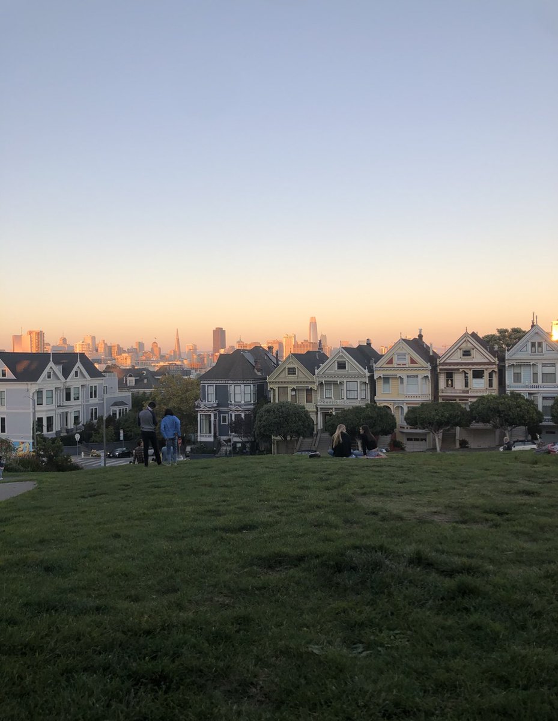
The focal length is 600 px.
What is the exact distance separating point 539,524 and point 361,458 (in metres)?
9.95

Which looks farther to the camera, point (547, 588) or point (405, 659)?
point (547, 588)

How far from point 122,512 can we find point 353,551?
5.39 m

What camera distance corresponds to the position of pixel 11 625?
599 cm

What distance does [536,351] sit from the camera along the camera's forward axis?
2144 inches

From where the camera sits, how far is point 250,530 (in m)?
9.64

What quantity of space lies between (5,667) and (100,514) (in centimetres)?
647

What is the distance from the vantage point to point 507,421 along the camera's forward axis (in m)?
50.2

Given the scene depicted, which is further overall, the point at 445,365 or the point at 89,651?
the point at 445,365

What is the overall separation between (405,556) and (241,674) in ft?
10.6

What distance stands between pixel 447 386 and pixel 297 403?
15.0m

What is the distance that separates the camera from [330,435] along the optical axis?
2303 inches

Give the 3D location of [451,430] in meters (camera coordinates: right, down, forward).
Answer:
(16.30, 6.59, 56.12)

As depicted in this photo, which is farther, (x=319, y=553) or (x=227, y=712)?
(x=319, y=553)

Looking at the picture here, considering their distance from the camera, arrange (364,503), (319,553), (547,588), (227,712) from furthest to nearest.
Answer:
(364,503) → (319,553) → (547,588) → (227,712)

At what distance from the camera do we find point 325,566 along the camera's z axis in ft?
25.1

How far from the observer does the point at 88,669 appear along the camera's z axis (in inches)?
206

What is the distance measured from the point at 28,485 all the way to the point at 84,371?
56.5 meters

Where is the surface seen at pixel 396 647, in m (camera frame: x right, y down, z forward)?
(1.09, 2.67, 5.53)

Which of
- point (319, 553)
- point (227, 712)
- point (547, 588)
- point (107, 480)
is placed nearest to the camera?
point (227, 712)

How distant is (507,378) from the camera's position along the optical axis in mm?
55406

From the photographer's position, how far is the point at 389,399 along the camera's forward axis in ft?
192

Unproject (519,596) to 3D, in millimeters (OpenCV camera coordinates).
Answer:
(2602, 2560, 6449)
